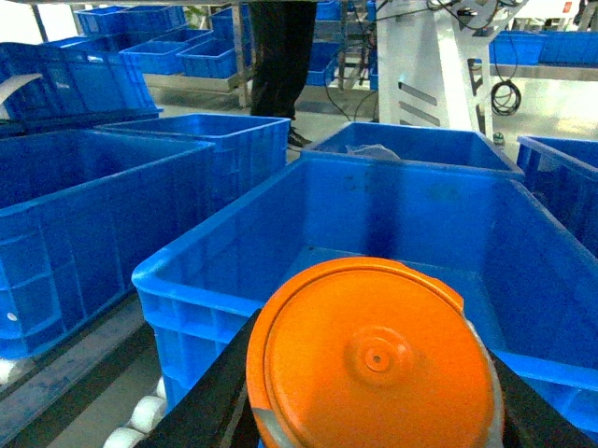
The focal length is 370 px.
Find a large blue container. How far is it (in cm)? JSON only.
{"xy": [447, 145], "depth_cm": 98.6}
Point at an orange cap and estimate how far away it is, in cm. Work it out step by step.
Pixel: (366, 357)
Edge pixels: (249, 352), (485, 352)
Apparent size = 485 − 249 = 236 px
Physical size ≈ 4.1 cm
Depth = focal length × physical size ÷ apparent size = 370 × 4.1 ÷ 236 = 6.4 cm
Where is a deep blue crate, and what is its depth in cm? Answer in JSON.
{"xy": [92, 200], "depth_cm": 43.0}
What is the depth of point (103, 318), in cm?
47.2
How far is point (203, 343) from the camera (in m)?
0.248
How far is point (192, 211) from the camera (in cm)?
66.2
